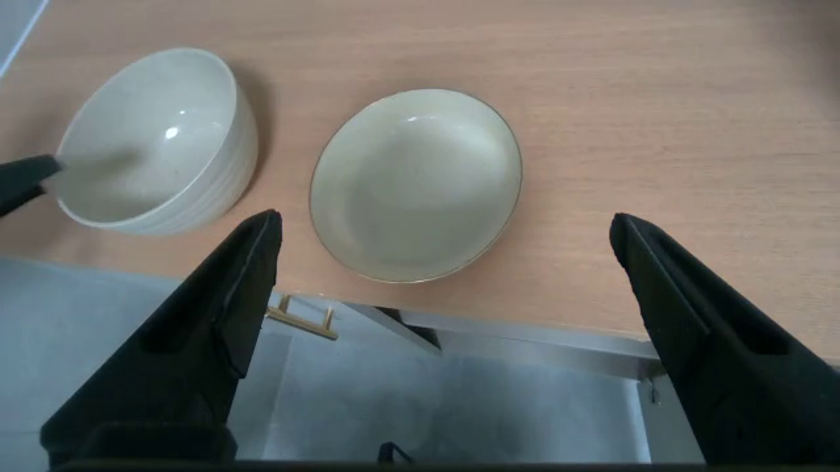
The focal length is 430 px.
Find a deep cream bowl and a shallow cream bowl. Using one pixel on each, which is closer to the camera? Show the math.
Deep cream bowl: at (150, 138), depth ≈ 36.3 cm
Shallow cream bowl: at (414, 184), depth ≈ 31.6 cm
Depths: 31.6 < 36.3
Closer to the camera: shallow cream bowl
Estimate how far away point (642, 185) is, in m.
0.273
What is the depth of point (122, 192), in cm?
34.0
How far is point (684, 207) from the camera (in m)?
0.260
